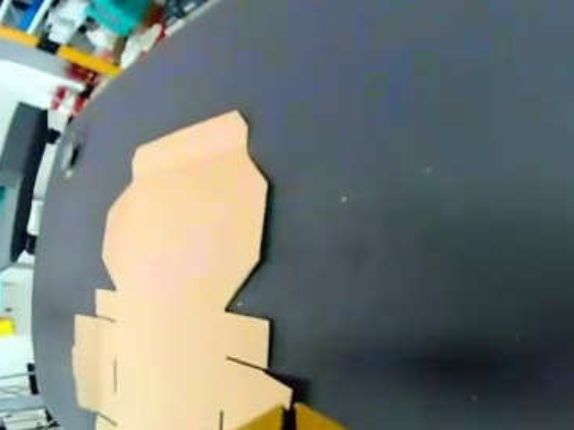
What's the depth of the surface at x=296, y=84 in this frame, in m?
The surface at x=296, y=84 is at a depth of 0.275m.
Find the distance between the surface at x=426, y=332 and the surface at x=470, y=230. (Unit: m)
The real-world distance between the surface at x=426, y=332 and the surface at x=470, y=230 is approximately 0.066m.
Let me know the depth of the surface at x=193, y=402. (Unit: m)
The image puts the surface at x=193, y=402 at a depth of 0.256m.
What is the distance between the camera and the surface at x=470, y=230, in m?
Measured from the camera, the surface at x=470, y=230 is 0.173m away.
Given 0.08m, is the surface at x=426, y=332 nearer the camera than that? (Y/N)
N.
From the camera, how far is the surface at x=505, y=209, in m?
The depth of the surface at x=505, y=209 is 0.164m.
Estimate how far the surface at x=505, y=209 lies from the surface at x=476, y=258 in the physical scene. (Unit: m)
A straight line from the surface at x=476, y=258 to the surface at x=505, y=209 would be 0.035m long.
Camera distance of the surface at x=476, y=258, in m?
The z-distance from the camera to the surface at x=476, y=258 is 0.167m.
